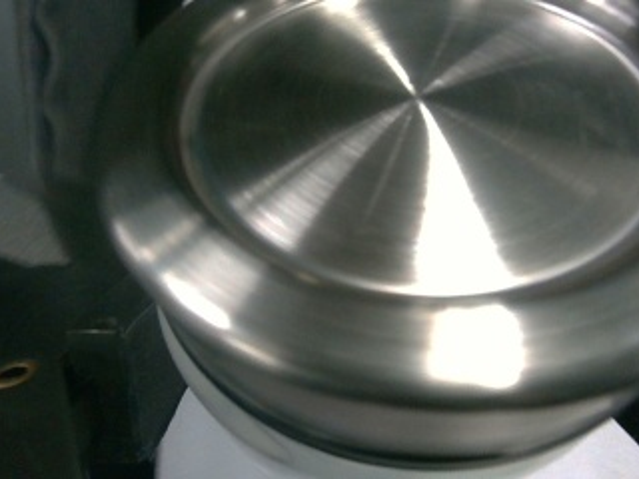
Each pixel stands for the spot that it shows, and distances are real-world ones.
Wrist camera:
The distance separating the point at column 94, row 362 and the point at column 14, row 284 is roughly 7 inches.
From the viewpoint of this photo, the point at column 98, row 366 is 3 inches away.
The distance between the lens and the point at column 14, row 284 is 8 inches.
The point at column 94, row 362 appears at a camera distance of 3 inches.
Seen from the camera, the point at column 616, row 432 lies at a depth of 6 inches.
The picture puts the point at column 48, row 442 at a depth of 2 inches.
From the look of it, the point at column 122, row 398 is 3 inches from the camera.
